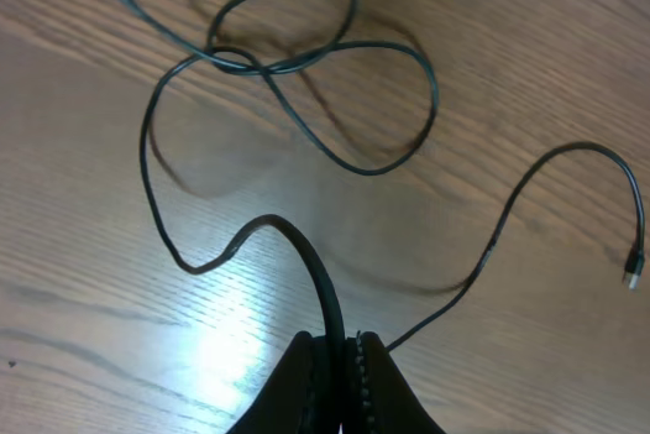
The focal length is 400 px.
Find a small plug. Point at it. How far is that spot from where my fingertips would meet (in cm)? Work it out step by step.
Where the fingertips would meet: at (333, 355), depth ≈ 9.5 cm
Small plug: at (635, 261), depth ≈ 36.9 cm
Forward = object depth − fingertip depth = 36.9 − 9.5 = 27.4 cm
Right of the fingertips ≈ 27.7 cm
Down from the fingertips ≈ 1.1 cm
Straight-line distance = √(forward² + right² + down²) = √(27.4² + 27.7² + 1.1²) = 39.0 cm
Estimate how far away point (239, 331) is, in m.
0.353
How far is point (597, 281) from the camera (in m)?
0.371
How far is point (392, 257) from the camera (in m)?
0.351
